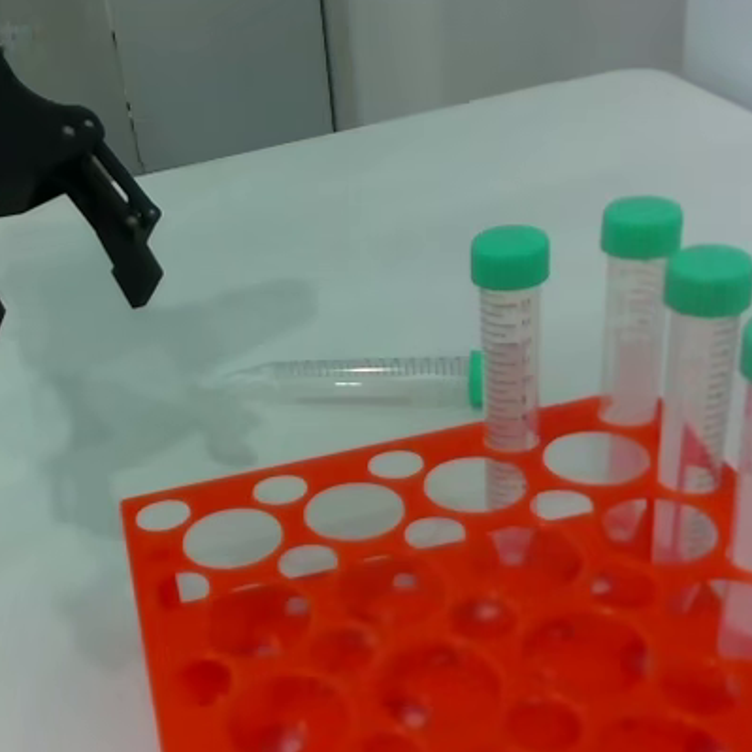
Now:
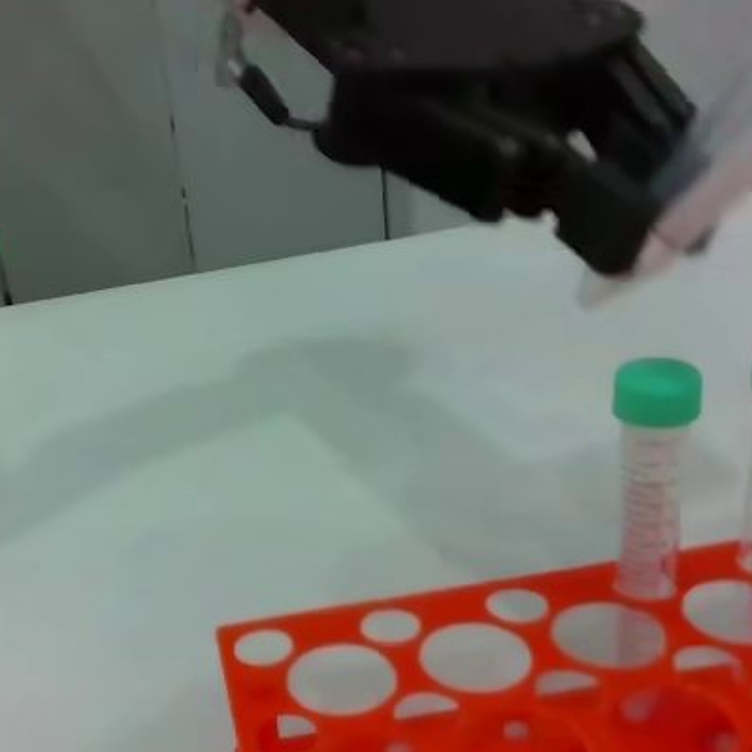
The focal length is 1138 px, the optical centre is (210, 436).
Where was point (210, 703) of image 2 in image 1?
[127, 577]
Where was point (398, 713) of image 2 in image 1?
[282, 563]
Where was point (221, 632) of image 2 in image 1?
[125, 504]
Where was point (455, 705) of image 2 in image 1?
[332, 553]
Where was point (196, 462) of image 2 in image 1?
[120, 360]
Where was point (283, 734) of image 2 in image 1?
[185, 593]
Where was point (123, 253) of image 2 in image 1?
hidden
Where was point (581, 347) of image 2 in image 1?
hidden
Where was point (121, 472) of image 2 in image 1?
[47, 372]
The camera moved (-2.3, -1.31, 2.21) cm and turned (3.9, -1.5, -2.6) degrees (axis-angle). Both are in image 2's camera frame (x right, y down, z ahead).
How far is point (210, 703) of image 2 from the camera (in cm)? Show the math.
Match in image 1: (127, 577)
Lens distortion: small
Corrected for the turn = (127, 577) rotated by (-3.9, 1.5, 2.6) degrees = (148, 653)
Disparity in x = 148 - 210 = -62 px
Pixels from centre = 148 - 210 = -62 px
Depth = (focal length × move right - pixels from centre × move ahead) / disparity = (1138 × (-2.3) - (-62) × 2.21) / (-62) = (-2617.4 - (-137.02)) / (-62) = -2480.38 / (-62) = 40.0 cm
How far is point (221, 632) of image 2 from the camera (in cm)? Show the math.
Match in image 1: (125, 504)
Lens distortion: small
Corrected for the turn = (125, 504) rotated by (-3.9, 1.5, 2.6) degrees = (150, 579)
Disparity in x = 150 - 221 = -71 px
Pixels from centre = 150 - 210 = -60 px
Depth = (focal length × move right - pixels from centre × move ahead) / disparity = (1138 × (-2.3) - (-60) × 2.21) / (-71) = (-2617.4 - (-132.6)) / (-71) = -2484.8 / (-71) = 35.0 cm
